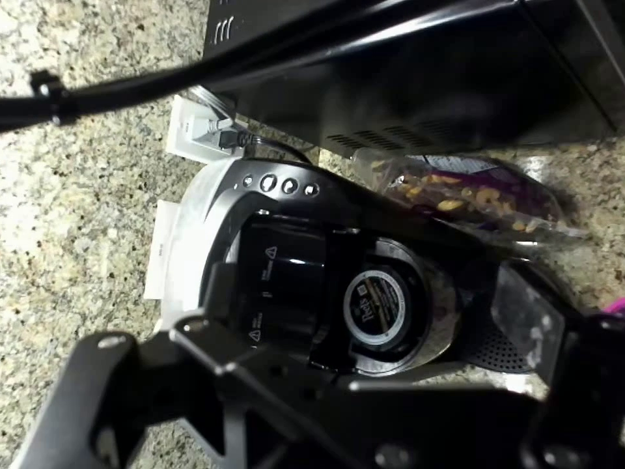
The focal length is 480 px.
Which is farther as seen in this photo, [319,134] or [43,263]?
[319,134]

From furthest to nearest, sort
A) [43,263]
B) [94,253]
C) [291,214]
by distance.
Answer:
[94,253] → [43,263] → [291,214]

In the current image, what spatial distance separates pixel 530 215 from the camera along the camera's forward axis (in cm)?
48.2

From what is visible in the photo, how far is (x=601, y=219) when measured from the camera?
1.625ft

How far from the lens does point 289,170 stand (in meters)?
0.38

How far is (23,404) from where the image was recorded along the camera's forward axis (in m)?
0.45

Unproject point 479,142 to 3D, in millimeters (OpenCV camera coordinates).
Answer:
(182, -100, 537)

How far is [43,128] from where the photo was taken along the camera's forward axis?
1.478ft

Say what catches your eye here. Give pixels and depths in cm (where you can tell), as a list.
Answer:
- black cable (122, 95)
- pod (379, 306): 33.4 cm

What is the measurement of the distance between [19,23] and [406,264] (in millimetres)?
411

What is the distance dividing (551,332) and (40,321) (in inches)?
18.66

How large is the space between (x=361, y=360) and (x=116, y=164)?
13.54 inches

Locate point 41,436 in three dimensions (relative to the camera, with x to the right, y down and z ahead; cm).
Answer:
(-4.6, 3.4, 7.8)

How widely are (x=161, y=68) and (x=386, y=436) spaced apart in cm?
54.9

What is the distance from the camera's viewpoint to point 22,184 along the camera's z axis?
1.447ft

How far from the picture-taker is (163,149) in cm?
55.0

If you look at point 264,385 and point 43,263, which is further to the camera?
point 43,263

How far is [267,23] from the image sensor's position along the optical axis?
416mm
